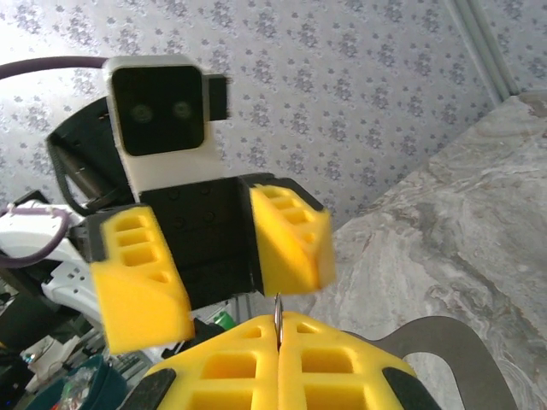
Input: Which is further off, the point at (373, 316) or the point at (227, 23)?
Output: The point at (227, 23)
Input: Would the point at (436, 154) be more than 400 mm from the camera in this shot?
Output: Yes
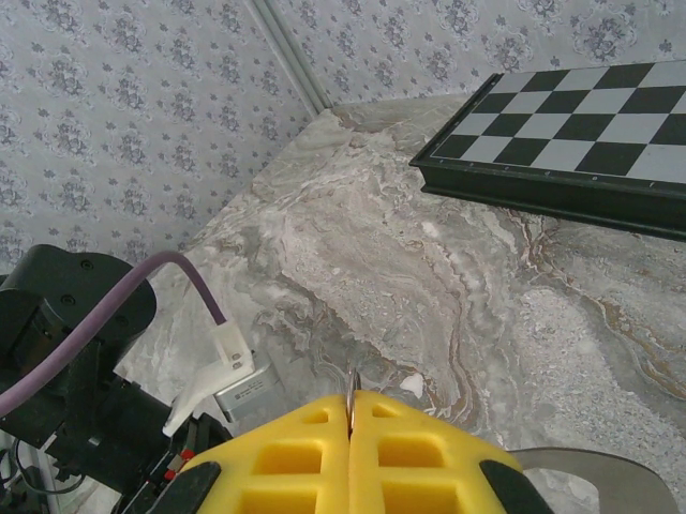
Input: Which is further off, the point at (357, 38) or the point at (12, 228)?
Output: The point at (357, 38)
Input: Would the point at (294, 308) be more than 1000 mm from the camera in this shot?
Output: No
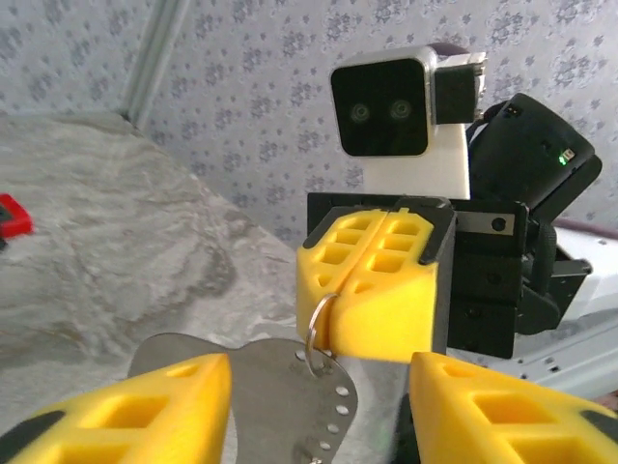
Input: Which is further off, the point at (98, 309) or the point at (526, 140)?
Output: The point at (98, 309)
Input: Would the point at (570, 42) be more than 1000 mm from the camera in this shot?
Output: No
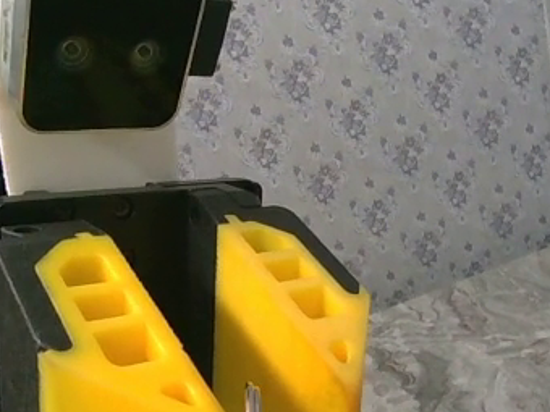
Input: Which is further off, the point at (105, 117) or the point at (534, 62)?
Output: The point at (534, 62)
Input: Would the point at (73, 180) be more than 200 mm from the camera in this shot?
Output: No
